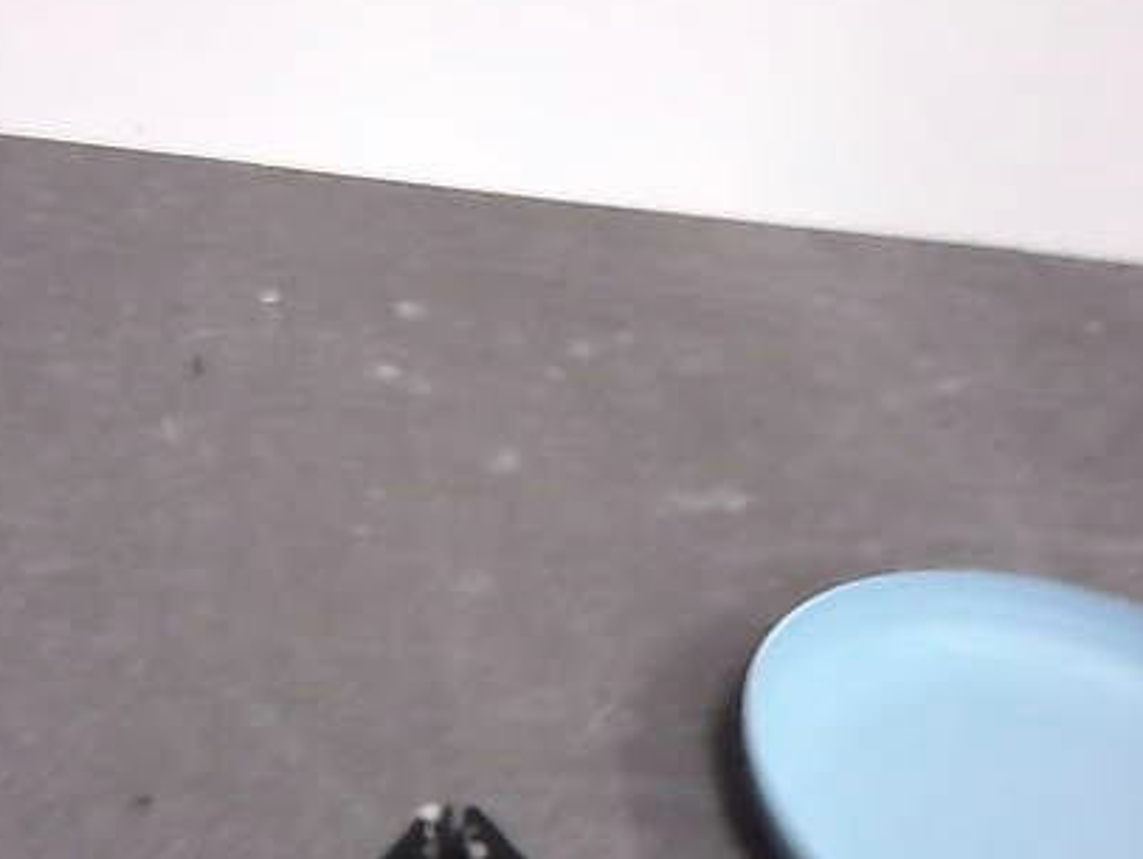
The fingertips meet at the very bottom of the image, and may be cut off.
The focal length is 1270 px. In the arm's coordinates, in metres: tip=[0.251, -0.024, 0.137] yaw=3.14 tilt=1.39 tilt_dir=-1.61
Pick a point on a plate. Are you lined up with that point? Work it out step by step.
Plate: pixel (1065, 829)
Spot straight below the gripper: below the image
Error right in the image ≈ 0.187 m
Error up in the image ≈ 0.164 m
Image right, in the arm's axes = (cos(yaw), sin(yaw)) = (cos(3.14), sin(3.14)) = (-1.000, 0.002)
Image up, in the arm's axes = (-sin(yaw), cos(yaw)) = (-0.002, -1.000)
Move = error right × image right + error up × image up = 0.187 × (-1.000, 0.002) + 0.164 × (-0.002, -1.000) = (-0.187, -0.164) m
New position = tip + move = (0.251, -0.024) + (-0.187, -0.164) = (0.064, -0.188) m
Length of the move = √((-0.187)² + (-0.164)²) = 0.249 m
Lined up (within 0.02 m)? 0.249 ≥ 0.02, so no
